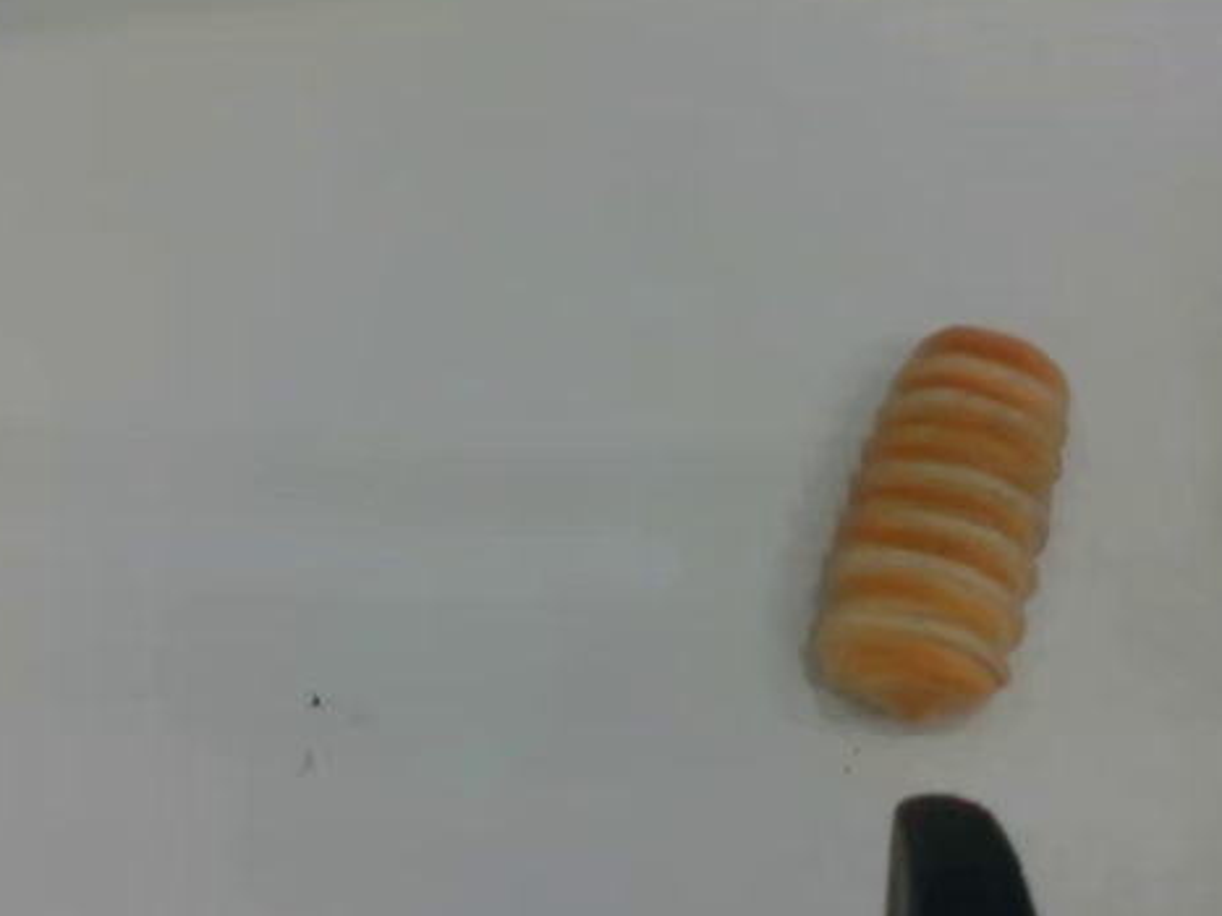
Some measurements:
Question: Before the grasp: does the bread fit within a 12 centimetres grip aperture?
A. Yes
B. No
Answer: A.

